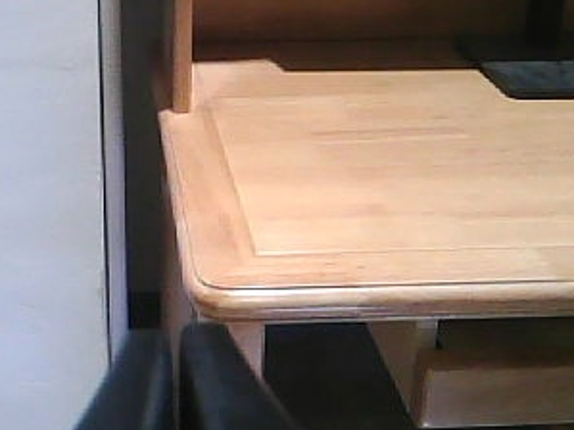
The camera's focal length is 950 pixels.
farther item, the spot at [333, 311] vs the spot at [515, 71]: The spot at [515, 71].
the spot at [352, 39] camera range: 41.4 in.
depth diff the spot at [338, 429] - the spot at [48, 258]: 29.9 in.
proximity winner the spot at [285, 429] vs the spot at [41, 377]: The spot at [285, 429].
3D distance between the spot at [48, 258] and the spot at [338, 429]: 34.3 in.
